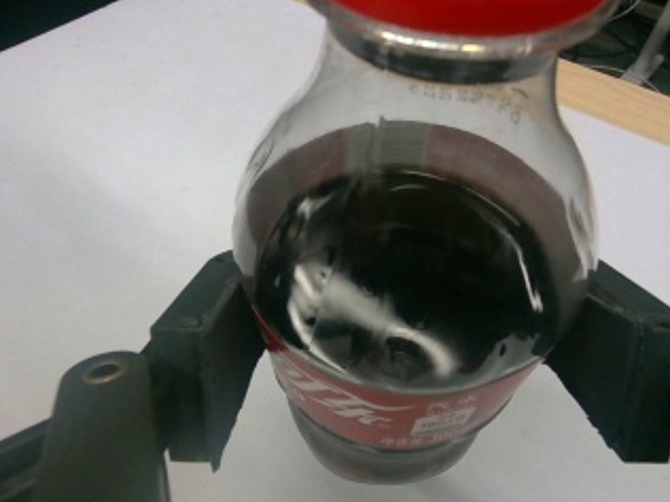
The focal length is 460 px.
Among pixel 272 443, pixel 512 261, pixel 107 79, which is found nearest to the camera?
pixel 512 261

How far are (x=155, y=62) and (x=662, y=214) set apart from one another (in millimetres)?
391

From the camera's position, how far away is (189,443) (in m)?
0.075

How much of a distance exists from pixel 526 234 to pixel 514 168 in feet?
0.033

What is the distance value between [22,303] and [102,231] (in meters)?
0.055

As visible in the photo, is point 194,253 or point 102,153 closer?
point 194,253

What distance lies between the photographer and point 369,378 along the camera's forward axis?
2.70 inches

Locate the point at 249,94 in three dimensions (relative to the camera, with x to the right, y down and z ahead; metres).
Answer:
(-0.065, -0.120, 0.356)

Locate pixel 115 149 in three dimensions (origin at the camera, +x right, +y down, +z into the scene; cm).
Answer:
(-15.0, -7.0, 32.2)

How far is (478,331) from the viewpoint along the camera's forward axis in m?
0.067

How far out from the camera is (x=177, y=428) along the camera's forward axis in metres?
0.074

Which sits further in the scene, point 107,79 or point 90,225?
point 107,79

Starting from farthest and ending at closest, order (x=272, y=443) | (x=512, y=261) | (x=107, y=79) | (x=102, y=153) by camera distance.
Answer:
1. (x=107, y=79)
2. (x=102, y=153)
3. (x=272, y=443)
4. (x=512, y=261)

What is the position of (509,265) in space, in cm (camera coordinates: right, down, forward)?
(2.6, 0.2, 6.6)

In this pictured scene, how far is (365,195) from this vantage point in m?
0.065

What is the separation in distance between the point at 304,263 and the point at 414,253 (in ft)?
0.054

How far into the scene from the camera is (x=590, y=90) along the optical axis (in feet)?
1.150

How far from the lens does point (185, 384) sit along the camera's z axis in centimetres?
7.3

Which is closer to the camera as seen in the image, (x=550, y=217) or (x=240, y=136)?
(x=550, y=217)

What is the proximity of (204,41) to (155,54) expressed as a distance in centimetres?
4.3

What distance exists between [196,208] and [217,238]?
0.097 feet

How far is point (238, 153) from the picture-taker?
313 millimetres

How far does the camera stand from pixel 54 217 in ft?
0.934
